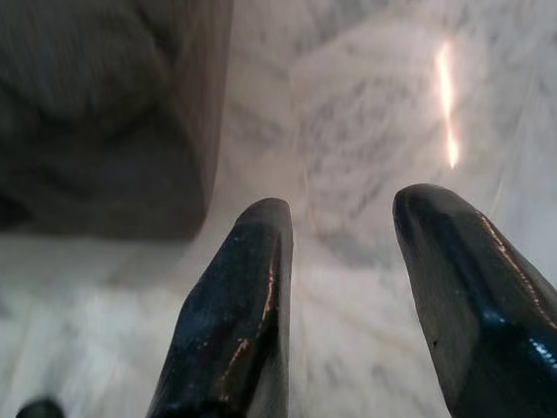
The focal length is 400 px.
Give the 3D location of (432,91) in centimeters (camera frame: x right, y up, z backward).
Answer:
(32.5, 24.8, -82.2)

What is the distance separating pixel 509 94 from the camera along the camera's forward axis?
828 millimetres

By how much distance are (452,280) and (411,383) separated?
2.189 feet

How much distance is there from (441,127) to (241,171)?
415mm

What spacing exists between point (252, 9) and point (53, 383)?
2.667 feet

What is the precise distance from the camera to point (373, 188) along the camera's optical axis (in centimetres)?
74.5

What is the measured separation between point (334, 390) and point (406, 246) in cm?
61.6

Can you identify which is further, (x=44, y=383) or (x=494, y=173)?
(x=494, y=173)

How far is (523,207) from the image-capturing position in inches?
30.15

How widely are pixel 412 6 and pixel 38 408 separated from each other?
3.414 feet

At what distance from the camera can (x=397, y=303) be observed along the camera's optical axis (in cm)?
68.1

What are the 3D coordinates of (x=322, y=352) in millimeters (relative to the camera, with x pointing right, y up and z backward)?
(74, -237, -655)

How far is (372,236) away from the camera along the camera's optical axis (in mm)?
716

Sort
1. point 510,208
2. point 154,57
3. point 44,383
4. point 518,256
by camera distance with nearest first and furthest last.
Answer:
1. point 518,256
2. point 154,57
3. point 44,383
4. point 510,208

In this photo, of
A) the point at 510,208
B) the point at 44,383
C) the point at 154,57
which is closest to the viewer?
the point at 154,57

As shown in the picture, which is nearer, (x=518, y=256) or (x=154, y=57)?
(x=518, y=256)

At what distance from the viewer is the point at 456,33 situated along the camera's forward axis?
0.862m

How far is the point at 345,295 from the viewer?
68.3 cm

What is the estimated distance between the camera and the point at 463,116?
809 millimetres

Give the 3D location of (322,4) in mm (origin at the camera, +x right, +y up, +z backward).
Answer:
(100, 458, -882)

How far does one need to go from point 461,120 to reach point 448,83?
0.090 meters

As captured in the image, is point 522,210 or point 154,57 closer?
point 154,57

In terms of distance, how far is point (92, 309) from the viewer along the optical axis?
0.668 m
